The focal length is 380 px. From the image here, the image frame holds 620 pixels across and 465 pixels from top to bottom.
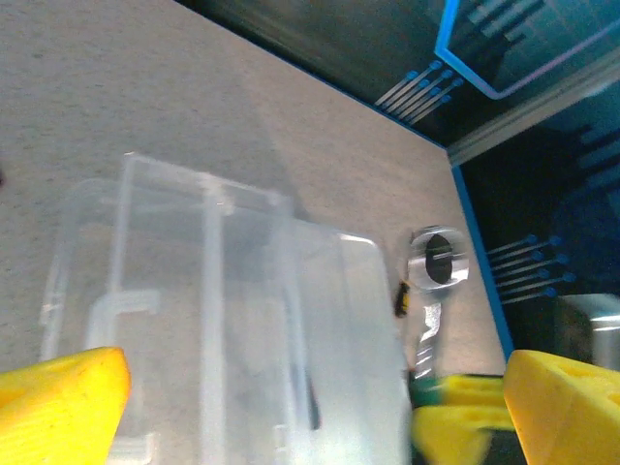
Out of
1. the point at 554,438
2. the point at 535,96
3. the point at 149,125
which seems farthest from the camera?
the point at 535,96

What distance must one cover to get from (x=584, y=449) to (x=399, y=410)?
0.449m

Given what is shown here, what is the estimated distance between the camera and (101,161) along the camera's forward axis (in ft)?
1.137

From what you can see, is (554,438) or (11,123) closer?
(554,438)

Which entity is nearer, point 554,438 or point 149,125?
point 554,438

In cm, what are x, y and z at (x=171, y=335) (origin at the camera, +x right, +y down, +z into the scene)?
(-12.1, 9.1, 33.0)

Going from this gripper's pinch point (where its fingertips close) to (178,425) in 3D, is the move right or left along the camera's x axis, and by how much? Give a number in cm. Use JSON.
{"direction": "left", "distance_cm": 10.9}

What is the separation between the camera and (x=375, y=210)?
1.967ft

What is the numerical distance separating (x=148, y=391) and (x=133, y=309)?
68 mm

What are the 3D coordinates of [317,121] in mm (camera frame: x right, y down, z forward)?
(11, -172, 589)

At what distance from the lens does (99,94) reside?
0.370 metres

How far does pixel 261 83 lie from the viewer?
536 mm

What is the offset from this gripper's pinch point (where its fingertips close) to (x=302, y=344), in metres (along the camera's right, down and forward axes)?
(-0.009, 0.086, 0.311)

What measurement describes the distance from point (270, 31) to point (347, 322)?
44.0cm

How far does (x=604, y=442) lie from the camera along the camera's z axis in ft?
0.205

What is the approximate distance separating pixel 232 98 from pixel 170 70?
3.20 inches

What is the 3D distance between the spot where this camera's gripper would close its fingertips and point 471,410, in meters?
0.153

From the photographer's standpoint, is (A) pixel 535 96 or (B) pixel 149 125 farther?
(A) pixel 535 96

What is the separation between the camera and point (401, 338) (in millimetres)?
526

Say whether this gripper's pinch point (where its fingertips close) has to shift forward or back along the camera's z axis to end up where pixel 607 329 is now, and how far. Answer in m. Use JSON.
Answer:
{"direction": "forward", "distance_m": 0.093}

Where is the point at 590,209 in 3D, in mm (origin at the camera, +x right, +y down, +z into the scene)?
(516, -41, 686)

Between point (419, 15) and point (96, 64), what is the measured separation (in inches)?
18.18

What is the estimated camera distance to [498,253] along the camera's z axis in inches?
31.57

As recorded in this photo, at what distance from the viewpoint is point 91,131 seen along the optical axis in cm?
35.1

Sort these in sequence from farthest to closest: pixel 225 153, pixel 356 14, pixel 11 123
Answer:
pixel 356 14 → pixel 225 153 → pixel 11 123

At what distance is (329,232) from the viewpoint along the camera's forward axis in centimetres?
51.0

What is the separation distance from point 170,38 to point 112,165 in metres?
0.203
